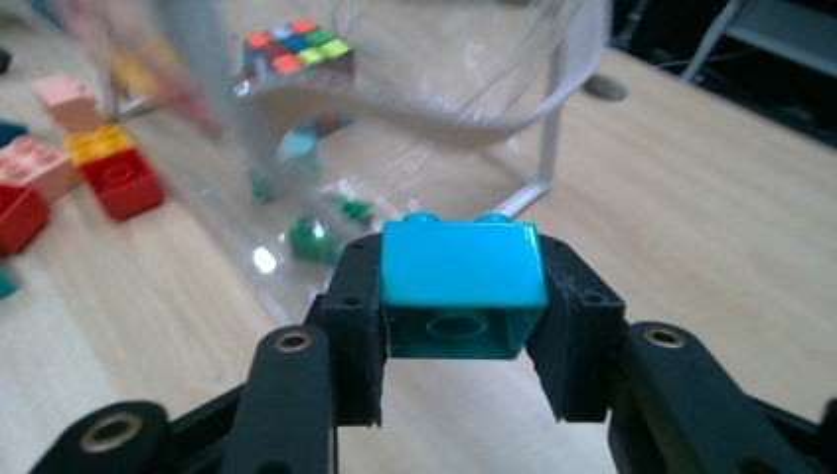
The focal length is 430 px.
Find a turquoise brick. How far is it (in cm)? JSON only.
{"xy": [460, 287], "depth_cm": 8.6}
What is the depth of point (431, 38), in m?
0.43
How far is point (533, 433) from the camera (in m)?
0.19
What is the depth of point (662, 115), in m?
0.39
